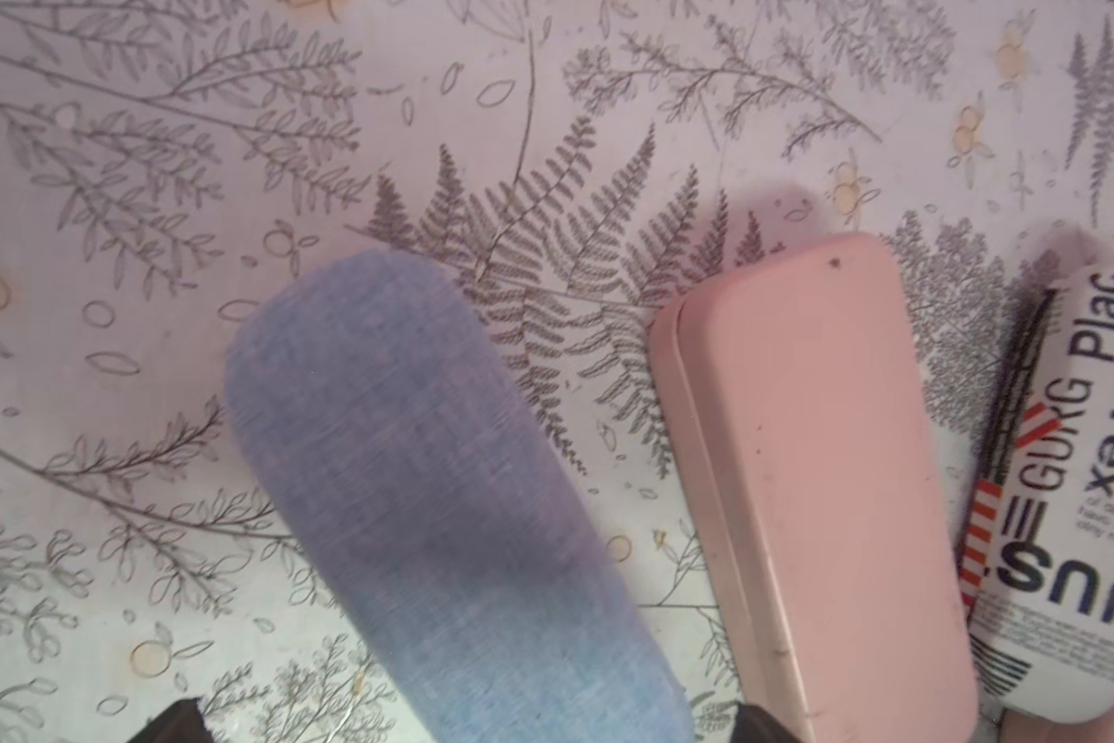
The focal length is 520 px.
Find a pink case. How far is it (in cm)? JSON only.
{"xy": [782, 355], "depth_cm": 14.2}
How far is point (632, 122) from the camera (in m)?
0.159
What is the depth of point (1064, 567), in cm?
17.8
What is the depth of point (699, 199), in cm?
16.7
